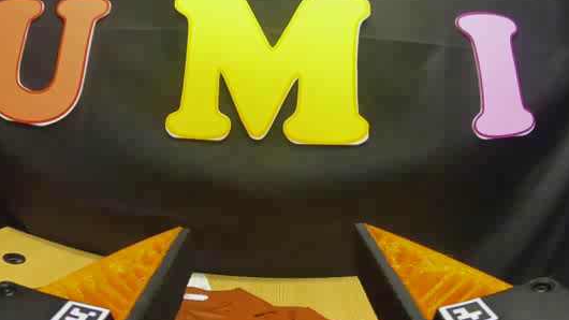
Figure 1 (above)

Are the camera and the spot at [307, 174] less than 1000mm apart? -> yes
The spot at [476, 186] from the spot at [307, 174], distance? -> It comes to 375mm.
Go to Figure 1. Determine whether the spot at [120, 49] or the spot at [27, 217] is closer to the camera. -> The closer one is the spot at [120, 49].
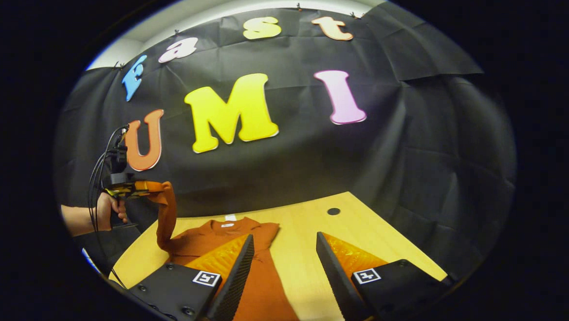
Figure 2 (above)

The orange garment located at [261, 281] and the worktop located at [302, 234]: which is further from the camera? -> the worktop
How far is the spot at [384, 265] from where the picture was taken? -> Close to 58mm.
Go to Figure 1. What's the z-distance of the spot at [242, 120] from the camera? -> I'd estimate 594mm.
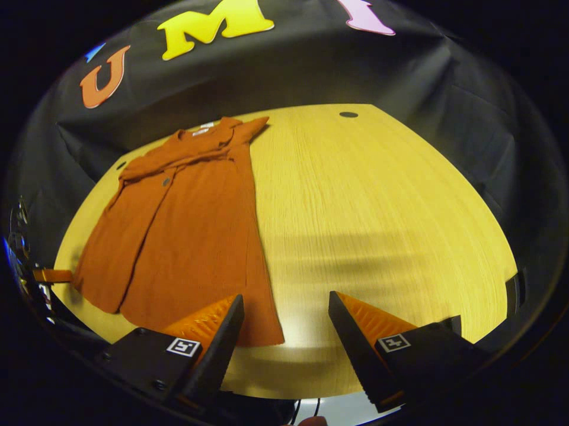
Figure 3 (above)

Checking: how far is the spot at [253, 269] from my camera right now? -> Approximately 186mm.
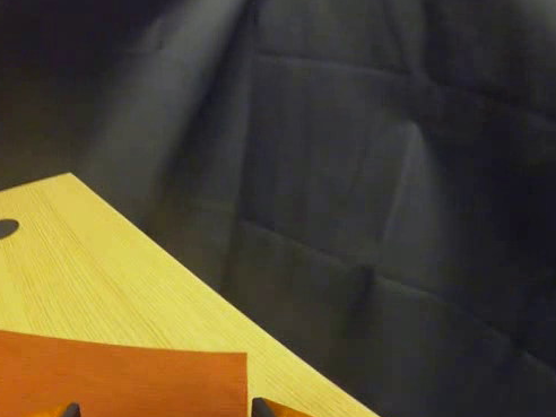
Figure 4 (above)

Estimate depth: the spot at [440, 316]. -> 552mm from the camera.
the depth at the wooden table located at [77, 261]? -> Roughly 295mm from the viewpoint.
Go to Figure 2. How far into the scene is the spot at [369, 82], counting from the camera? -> Close to 602mm.
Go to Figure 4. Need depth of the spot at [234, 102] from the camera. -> About 667mm.
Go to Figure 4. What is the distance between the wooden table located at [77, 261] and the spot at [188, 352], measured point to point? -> It comes to 162mm.
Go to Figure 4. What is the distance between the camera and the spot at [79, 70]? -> About 440mm.
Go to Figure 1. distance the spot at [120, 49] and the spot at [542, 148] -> roughly 958mm
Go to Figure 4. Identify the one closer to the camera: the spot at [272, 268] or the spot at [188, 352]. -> That's the spot at [188, 352].
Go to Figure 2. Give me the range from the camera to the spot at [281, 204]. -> I'd estimate 710mm.
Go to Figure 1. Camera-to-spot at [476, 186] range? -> I'd say 666mm.
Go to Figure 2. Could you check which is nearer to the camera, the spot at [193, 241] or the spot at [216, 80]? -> The spot at [193, 241] is closer.
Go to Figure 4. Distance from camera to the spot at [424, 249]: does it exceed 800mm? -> no
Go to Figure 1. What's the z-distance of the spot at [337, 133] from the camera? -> Around 605mm.
